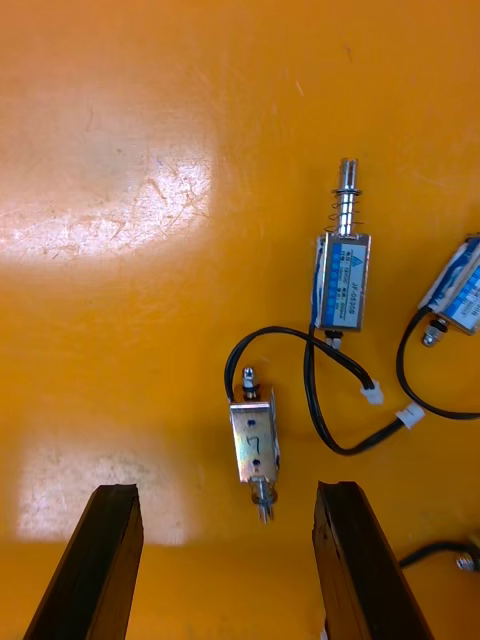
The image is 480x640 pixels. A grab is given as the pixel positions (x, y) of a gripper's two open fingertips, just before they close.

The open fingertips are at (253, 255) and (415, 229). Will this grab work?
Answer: Yes

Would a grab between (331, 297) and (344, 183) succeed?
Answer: No

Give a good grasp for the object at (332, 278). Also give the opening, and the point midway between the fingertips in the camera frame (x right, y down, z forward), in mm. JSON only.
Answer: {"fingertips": [[280, 239], [393, 246]], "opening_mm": 37, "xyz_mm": [35, -22, 128]}

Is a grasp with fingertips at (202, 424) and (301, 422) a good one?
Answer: Yes

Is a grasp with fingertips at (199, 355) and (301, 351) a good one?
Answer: No

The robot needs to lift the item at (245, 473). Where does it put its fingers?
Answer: [[203, 445], [305, 439]]

